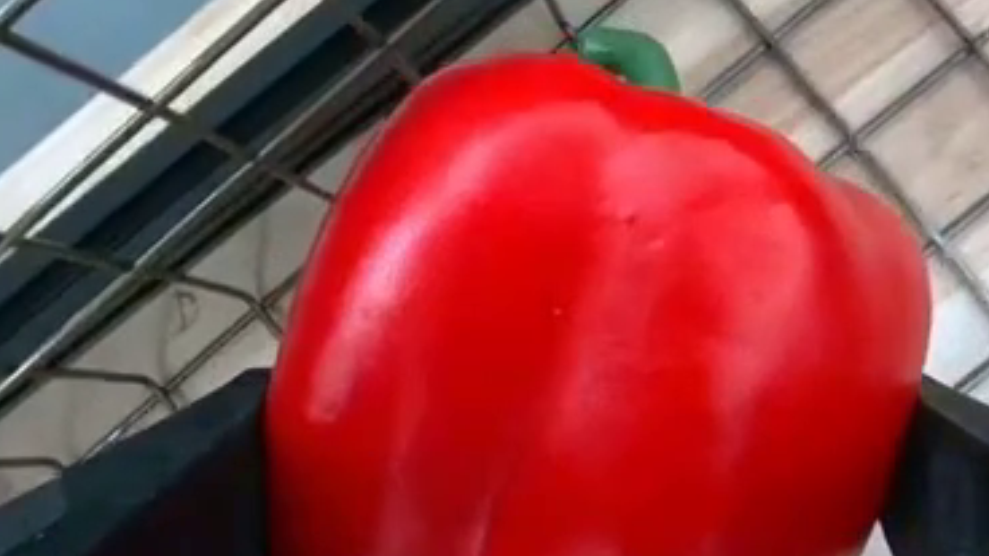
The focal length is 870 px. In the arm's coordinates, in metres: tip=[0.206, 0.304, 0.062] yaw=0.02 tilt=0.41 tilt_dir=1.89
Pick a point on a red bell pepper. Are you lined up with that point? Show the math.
Red bell pepper: pixel (589, 382)
Where the gripper would land: (580, 407)
Error right in the image ~ 0.002 m
Error up in the image ~ 0.006 m
Image right, in the arm's axes = (cos(yaw), sin(yaw)) = (cos(0.02), sin(0.02)) = (1.000, 0.020)
Image up, in the arm's axes = (-sin(yaw), cos(yaw)) = (-0.020, 1.000)
Move = error right * image right + error up * image up = 0.002 * (1.000, 0.020) + 0.006 * (-0.020, 1.000) = (0.002, 0.006) m
Target = tip + move = (0.206, 0.304) + (0.002, 0.006) = (0.208, 0.310) m
Distance to move = sqrt(0.002**2 + 0.006**2) = 0.006 m
Lined up (within 0.02 m)? 0.006 < 0.02, so yes
